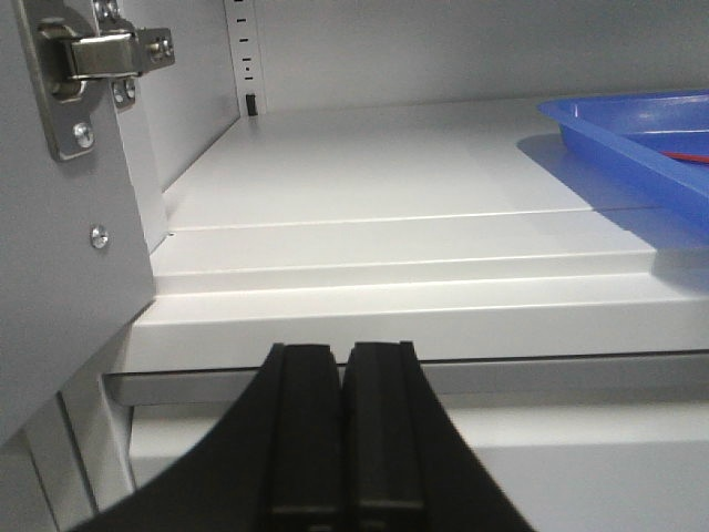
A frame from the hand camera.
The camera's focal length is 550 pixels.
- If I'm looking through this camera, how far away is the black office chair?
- No black office chair in view, so I can't say.
